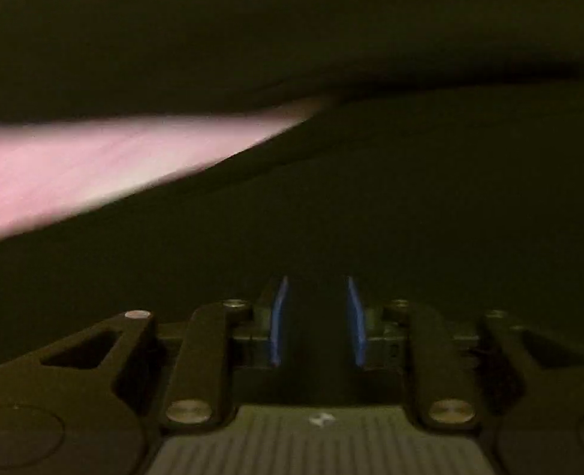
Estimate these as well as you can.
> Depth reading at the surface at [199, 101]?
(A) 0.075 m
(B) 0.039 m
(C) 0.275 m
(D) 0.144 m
C
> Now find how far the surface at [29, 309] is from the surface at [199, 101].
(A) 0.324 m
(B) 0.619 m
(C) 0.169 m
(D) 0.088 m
C
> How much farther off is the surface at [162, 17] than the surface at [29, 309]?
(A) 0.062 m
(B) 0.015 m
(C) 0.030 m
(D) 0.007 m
A
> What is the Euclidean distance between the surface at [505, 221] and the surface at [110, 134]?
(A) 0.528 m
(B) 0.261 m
B
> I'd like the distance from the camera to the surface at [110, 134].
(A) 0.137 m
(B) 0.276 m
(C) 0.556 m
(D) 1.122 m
B
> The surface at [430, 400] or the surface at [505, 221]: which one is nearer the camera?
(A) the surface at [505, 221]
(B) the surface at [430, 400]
B
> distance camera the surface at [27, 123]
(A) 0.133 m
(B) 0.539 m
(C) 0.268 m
C
